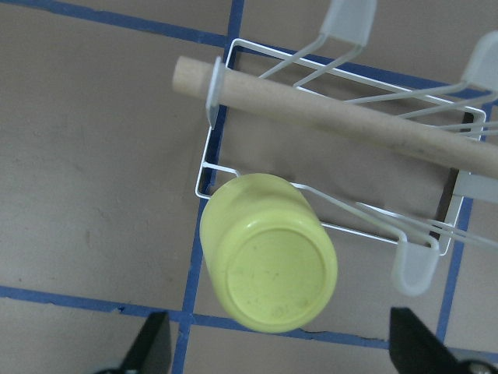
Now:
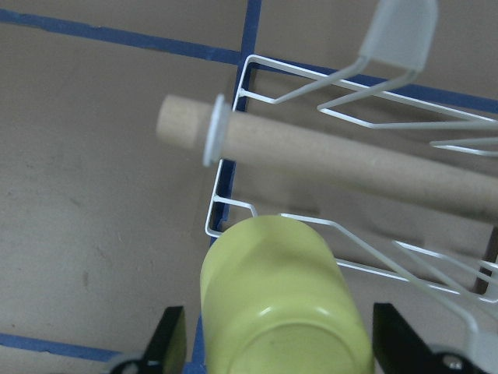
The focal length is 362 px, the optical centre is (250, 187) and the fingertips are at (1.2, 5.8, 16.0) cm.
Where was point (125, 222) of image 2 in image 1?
[123, 186]
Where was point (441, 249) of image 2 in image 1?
[399, 211]
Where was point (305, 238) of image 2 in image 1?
[281, 184]
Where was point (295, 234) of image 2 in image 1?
[274, 182]
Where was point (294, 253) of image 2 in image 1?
[272, 191]
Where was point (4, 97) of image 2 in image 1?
[13, 71]
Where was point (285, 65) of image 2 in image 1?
[266, 48]
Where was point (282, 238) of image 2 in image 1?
[263, 184]
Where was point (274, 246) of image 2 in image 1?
[257, 189]
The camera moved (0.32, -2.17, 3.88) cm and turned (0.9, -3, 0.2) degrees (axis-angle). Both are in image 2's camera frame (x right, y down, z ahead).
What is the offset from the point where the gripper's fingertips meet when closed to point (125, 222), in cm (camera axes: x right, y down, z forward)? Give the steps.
Match in image 1: (123, 186)
Lens distortion: small
Corrected for the turn = (123, 186) rotated by (-0.9, 3, -0.2) degrees = (144, 192)
Shift in y = 192 - 222 = -30 px
Pixels from centre = 192 - 187 = 5 px
Depth = (focal length × move down - pixels from centre × move ahead) / shift = (362 × (-2.17) - 5 × 3.88) / (-30) = (-785.54 - 19.4) / (-30) = -804.94 / (-30) = 26.8 cm
Right of the camera = (x - centre x) × depth / focal length = (125 - 250) × 26.8 / 362 = -9.3 cm
Down from the camera = (y - centre y) × depth / focal length = (222 - 187) × 26.8 / 362 = 2.6 cm
Offset = (right, down, depth) - fingertips = (-9.3, 2.6, 26.8) - (1.2, 5.8, 16.0) = (-10.5, -3.2, 10.8) cm
Would the fingertips close on that exact spot? no
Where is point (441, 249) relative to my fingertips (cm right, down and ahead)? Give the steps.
Match in image 1: (399, 211)
Lens distortion: small
Corrected for the turn = (399, 211) rotated by (-0.9, 3, -0.2) degrees = (422, 217)
Shift in y = 217 - 249 = -32 px
Pixels from centre = 217 - 187 = 30 px
Depth = (focal length × move down - pixels from centre × move ahead) / shift = (362 × (-2.17) - 30 × 3.88) / (-32) = (-785.54 - 116.4) / (-32) = -901.94 / (-32) = 28.2 cm
Right of the camera = (x - centre x) × depth / focal length = (441 - 250) × 28.2 / 362 = 14.9 cm
Down from the camera = (y - centre y) × depth / focal length = (249 - 187) × 28.2 / 362 = 4.8 cm
Offset = (right, down, depth) - fingertips = (14.9, 4.8, 28.2) - (1.2, 5.8, 16.0) = (13.7, -1.0, 12.2) cm
Would the fingertips close on that exact spot? no
